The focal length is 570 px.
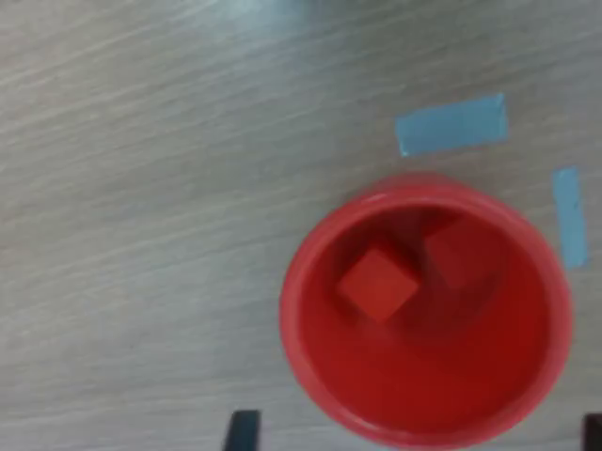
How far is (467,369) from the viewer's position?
231 millimetres

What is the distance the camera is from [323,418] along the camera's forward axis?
0.960 feet

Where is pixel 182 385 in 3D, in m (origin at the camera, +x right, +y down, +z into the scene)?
(-0.062, 0.083, 0.301)

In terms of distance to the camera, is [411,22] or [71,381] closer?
[411,22]

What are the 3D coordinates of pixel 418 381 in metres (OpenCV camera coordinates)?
(0.048, 0.063, 0.235)

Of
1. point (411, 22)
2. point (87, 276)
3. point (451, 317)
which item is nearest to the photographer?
point (411, 22)

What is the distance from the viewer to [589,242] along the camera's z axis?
0.812 ft

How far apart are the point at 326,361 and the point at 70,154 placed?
0.521 ft

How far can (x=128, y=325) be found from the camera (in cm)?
29.7

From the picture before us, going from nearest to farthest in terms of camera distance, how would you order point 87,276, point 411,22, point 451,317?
point 411,22 → point 451,317 → point 87,276

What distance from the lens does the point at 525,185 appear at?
0.245 m

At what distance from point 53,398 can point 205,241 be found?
131mm

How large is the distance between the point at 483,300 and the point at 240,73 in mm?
145

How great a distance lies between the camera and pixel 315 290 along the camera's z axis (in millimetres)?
220

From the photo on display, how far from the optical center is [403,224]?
0.253m

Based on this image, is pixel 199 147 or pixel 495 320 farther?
pixel 199 147

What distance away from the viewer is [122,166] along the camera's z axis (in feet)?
0.897

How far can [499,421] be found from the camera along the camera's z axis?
20.0 centimetres

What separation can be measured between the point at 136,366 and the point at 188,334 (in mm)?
36

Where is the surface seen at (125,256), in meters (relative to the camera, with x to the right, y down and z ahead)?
(-0.086, 0.014, 0.286)

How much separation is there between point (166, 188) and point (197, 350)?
3.35 inches

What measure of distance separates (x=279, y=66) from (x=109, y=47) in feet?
0.254
